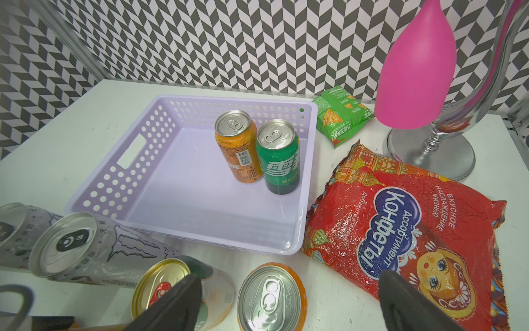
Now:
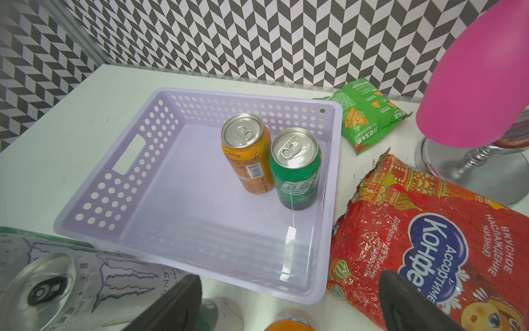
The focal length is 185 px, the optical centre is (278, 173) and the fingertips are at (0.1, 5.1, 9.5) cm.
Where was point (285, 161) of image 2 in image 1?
[268, 144]
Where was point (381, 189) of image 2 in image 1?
[352, 171]
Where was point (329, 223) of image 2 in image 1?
[307, 193]
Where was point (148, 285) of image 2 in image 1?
[151, 252]
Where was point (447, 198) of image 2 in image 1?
[405, 175]
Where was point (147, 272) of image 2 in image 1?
[150, 242]
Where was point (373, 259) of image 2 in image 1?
[346, 226]
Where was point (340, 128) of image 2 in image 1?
[316, 123]
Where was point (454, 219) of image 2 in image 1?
[410, 190]
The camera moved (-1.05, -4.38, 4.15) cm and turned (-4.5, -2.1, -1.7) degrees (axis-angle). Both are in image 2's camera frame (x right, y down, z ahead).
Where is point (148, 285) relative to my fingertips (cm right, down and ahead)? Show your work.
Match in image 1: (151, 252)
Lens distortion: small
With the camera's turn undone = (151, 252) rotated by (4.5, 2.1, 1.7) degrees = (162, 230)
Shift in y = 230 - 285 = -55 px
Pixels from centre = 230 - 173 = 57 px
Depth = (focal length * move down - pixels from centre * move ahead) / shift = (185 * (-4.38) - 57 * 4.15) / (-55) = (-810.3 - 236.55) / (-55) = -1046.85 / (-55) = 19.0 cm
Right of the camera ≈ -13.5 cm
Down from the camera ≈ 10.7 cm
Offset = (right, down, depth) - fingertips = (-13.5, 10.7, 19.0) - (0.1, 5.1, 9.5) = (-13.6, 5.6, 9.5) cm
If I closed now, would that point be between the fingertips? no
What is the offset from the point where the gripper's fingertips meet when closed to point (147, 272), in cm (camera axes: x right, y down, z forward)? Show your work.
Match in image 1: (150, 242)
Lens distortion: small
With the camera's turn undone = (150, 242) rotated by (4.5, 2.1, 1.7) degrees = (161, 221)
Shift in y = 221 - 272 = -51 px
Pixels from centre = 221 - 173 = 48 px
Depth = (focal length * move down - pixels from centre * move ahead) / shift = (185 * (-4.38) - 48 * 4.15) / (-51) = (-810.3 - 199.2) / (-51) = -1009.5 / (-51) = 19.8 cm
Right of the camera ≈ -14.2 cm
Down from the camera ≈ 9.9 cm
Offset = (right, down, depth) - fingertips = (-14.2, 9.9, 19.8) - (0.1, 5.1, 9.5) = (-14.3, 4.8, 10.3) cm
If I closed now, would that point be between the fingertips? no
